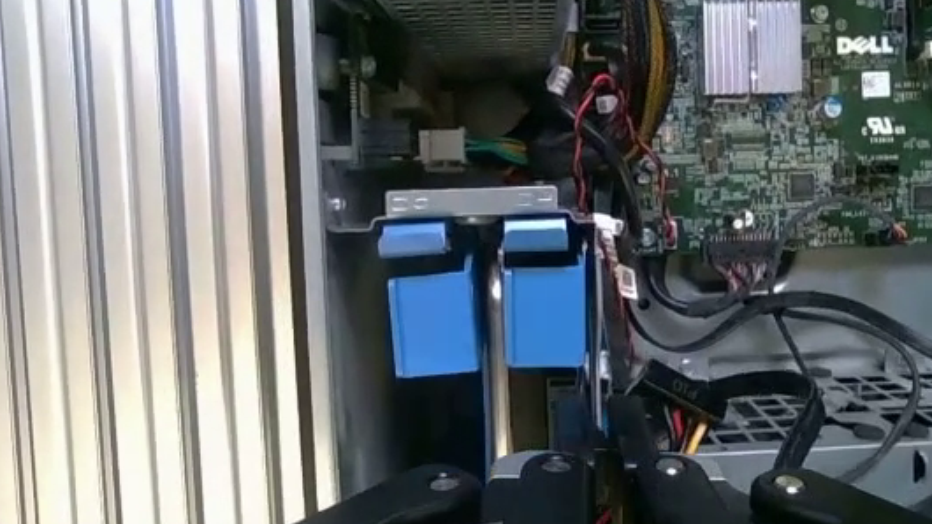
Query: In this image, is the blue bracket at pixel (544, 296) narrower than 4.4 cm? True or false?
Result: True.
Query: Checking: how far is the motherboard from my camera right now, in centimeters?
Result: 31.8 cm.
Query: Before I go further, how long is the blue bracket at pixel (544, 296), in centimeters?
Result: 3.9 cm.
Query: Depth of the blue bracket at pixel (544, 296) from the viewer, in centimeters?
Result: 18.1 cm.
